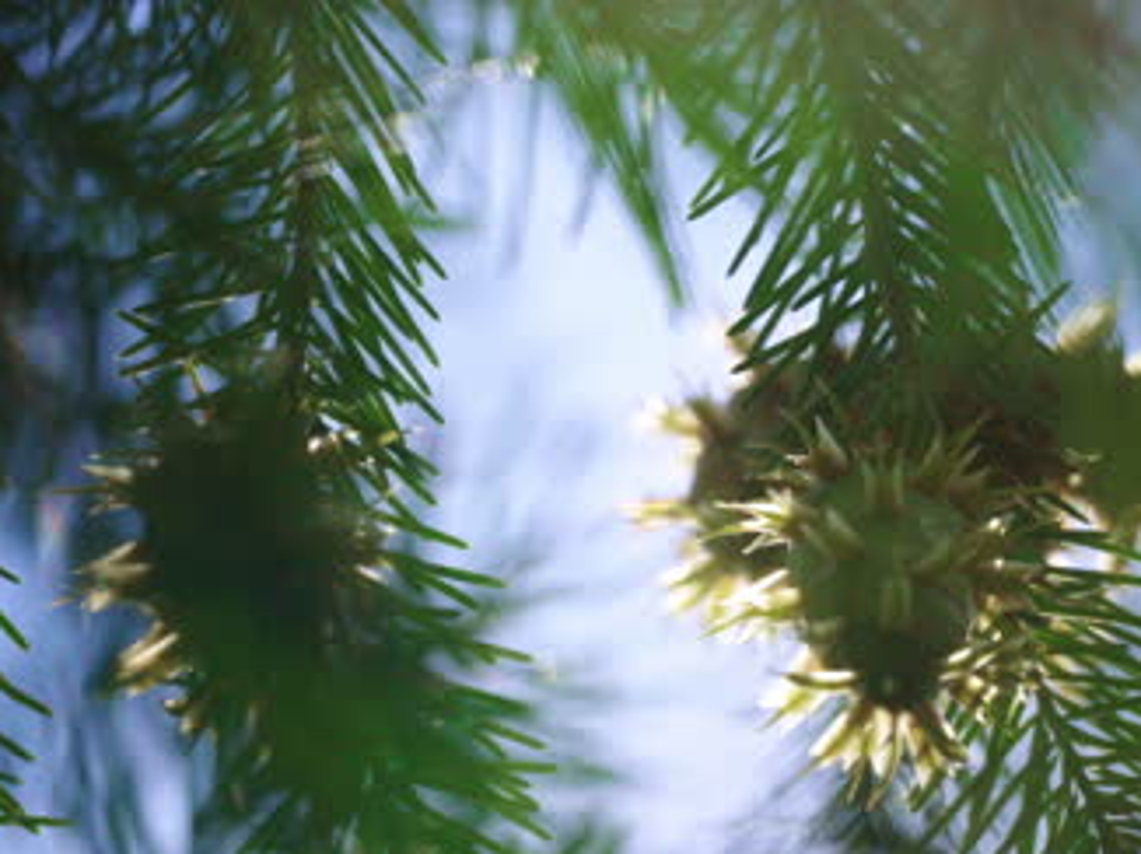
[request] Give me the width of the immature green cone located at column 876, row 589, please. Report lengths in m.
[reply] about 0.038 m
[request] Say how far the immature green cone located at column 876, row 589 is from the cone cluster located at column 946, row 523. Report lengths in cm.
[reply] about 1.4 cm
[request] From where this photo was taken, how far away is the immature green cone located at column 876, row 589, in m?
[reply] about 0.242 m
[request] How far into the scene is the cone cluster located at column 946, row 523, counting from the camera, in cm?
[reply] about 24.6 cm
